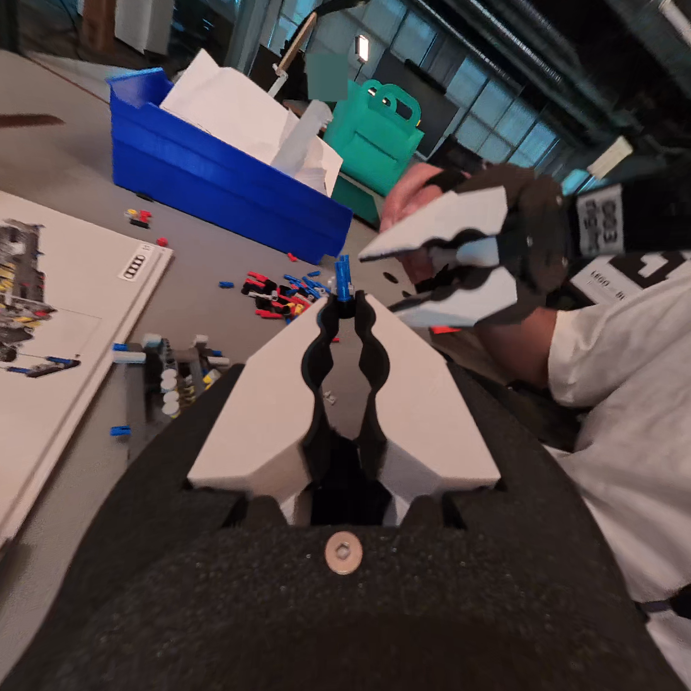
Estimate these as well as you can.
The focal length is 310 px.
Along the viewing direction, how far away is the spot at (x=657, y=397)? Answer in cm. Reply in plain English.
Roughly 27.9 cm from the viewpoint.

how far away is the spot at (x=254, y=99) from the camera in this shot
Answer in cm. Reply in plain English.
It's about 46.3 cm away.

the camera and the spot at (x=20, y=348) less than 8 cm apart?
No

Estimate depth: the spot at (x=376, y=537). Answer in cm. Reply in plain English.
Its depth is about 5.3 cm.

